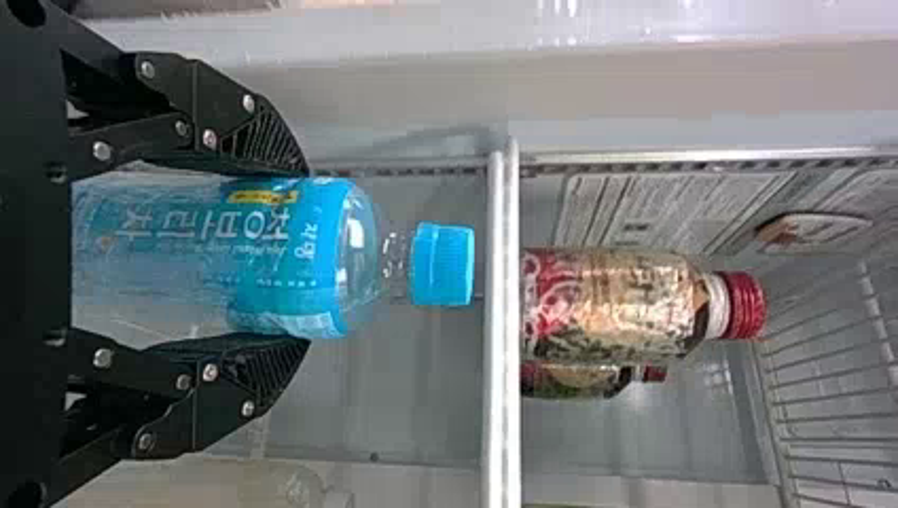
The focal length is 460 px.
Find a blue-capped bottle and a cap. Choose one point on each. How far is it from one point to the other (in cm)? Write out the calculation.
Blue-capped bottle: pixel (276, 255), depth ≈ 15.7 cm
Cap: pixel (441, 280), depth ≈ 17.5 cm
Gap across the image ≈ 5.7 cm
Depth gap = 17.5 − 15.7 = 1.8 cm
Distance = √(gap across the image² + depth gap²) = √(5.7² + 1.8²) = 6.0 cm
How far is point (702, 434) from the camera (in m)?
0.503
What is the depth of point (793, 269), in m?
0.415
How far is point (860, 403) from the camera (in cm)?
36.9
